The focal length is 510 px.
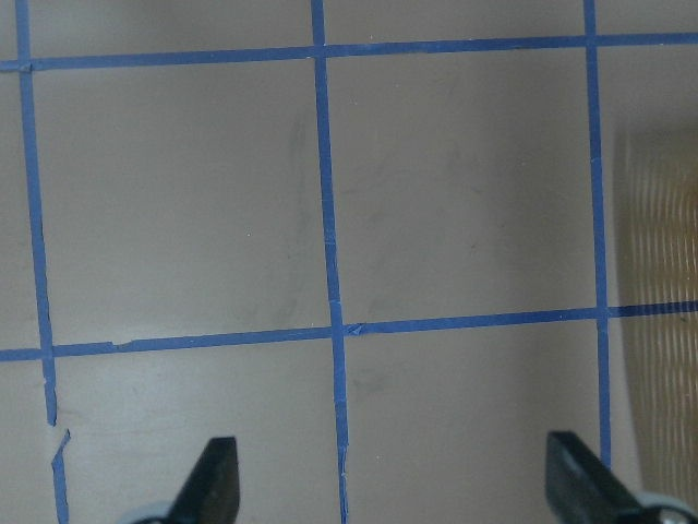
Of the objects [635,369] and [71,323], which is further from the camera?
[635,369]

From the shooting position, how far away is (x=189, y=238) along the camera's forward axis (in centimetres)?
43.0

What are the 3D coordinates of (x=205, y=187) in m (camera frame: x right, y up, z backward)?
(-0.123, 0.063, -0.428)

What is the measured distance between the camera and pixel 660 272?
0.455 m

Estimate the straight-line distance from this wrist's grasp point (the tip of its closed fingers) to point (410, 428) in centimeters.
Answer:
30.7

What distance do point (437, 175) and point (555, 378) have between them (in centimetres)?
21.1

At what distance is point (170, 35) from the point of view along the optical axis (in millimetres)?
420

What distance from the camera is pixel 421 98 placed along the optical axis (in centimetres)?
43.4

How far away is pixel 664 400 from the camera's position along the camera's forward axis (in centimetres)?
46.3

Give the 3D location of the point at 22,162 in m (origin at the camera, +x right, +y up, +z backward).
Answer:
(-0.273, 0.083, -0.419)

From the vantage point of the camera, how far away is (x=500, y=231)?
445mm

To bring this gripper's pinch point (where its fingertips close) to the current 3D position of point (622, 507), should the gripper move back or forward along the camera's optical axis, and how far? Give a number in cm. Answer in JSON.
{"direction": "back", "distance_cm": 5.1}

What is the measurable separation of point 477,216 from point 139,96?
303 mm

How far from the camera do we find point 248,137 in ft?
1.404

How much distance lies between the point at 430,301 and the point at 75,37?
370 mm

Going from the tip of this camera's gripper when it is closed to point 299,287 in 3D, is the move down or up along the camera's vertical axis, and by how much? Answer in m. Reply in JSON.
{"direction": "up", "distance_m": 0.036}

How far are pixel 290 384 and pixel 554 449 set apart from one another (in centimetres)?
32.7

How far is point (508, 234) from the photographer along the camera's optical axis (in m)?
0.446

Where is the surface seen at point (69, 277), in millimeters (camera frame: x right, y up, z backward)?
(-237, -13, -426)

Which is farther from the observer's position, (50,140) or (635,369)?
(635,369)

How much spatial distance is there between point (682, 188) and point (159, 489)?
533 millimetres

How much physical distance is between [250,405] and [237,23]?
32.4cm

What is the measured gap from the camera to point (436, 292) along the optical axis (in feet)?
1.460

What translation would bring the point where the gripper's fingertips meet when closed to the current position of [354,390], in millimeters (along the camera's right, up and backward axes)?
(-8, -55, -286)
